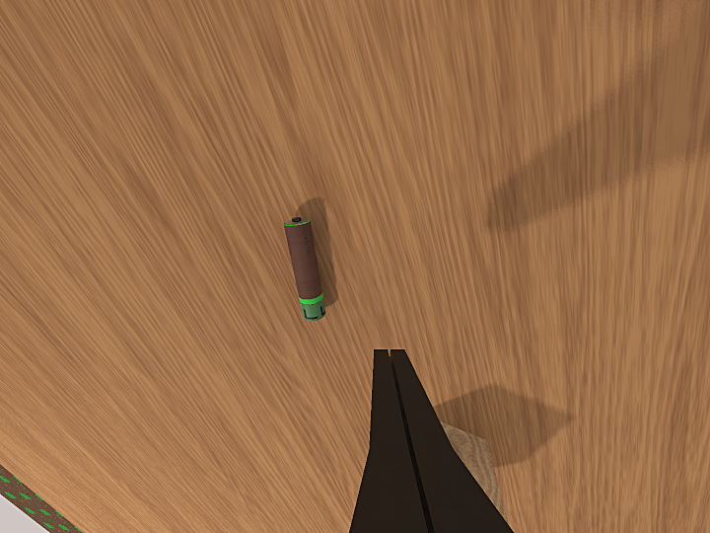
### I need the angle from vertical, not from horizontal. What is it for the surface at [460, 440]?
0°.

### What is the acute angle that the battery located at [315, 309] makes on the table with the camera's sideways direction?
84°.

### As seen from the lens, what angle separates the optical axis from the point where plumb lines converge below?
27°.

